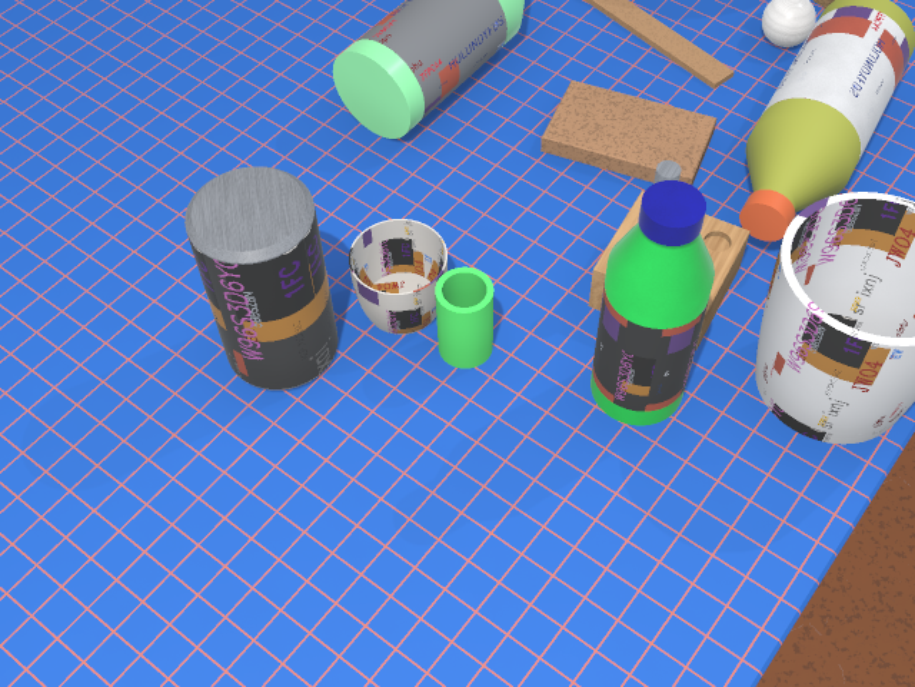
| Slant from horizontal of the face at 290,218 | 0° |
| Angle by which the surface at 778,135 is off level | 40° |
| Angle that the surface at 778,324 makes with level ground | 87° |
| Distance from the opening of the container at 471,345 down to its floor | 5.2 centimetres |
